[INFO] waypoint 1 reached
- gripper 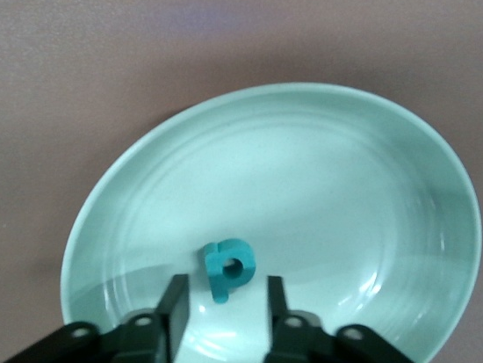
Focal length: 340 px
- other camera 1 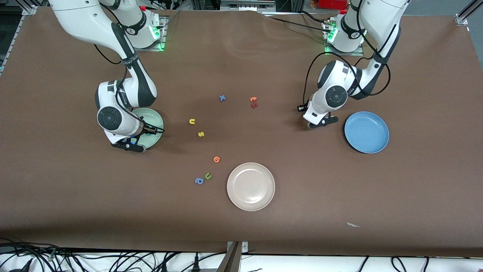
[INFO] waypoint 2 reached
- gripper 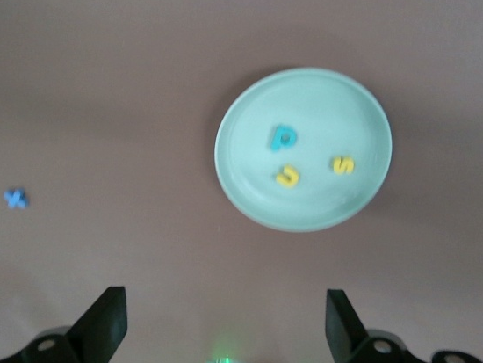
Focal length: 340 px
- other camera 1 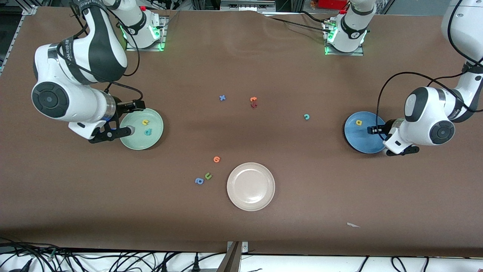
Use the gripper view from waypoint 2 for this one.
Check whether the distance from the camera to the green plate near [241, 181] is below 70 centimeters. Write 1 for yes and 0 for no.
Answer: 1
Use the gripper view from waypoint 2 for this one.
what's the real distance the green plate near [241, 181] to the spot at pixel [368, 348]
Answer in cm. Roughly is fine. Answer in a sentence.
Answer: The distance separating the green plate near [241, 181] and the spot at pixel [368, 348] is roughly 32 centimeters.
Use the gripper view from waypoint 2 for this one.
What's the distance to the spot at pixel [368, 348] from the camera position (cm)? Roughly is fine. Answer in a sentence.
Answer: From where the picture was taken, the spot at pixel [368, 348] is about 10 centimeters away.
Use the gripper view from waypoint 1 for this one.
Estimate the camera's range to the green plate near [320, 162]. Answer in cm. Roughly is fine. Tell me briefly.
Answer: The depth of the green plate near [320, 162] is 16 centimeters.
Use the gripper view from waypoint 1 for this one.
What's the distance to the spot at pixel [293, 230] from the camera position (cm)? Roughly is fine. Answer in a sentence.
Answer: The distance from the camera to the spot at pixel [293, 230] is 17 centimeters.
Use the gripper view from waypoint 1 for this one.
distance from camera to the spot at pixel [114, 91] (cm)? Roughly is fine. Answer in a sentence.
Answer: The scene depth at the spot at pixel [114, 91] is 15 centimeters.
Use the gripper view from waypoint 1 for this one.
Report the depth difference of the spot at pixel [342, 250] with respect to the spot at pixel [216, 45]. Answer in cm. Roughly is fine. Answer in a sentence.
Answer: Seen from the camera, the spot at pixel [342, 250] lies further off than the spot at pixel [216, 45] by about 4 centimeters.
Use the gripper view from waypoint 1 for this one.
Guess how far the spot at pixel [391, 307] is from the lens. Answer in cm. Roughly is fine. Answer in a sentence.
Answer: The spot at pixel [391, 307] has a depth from the camera of 19 centimeters.
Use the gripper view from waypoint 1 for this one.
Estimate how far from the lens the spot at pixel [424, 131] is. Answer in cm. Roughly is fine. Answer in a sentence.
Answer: The distance between the lens and the spot at pixel [424, 131] is 14 centimeters.
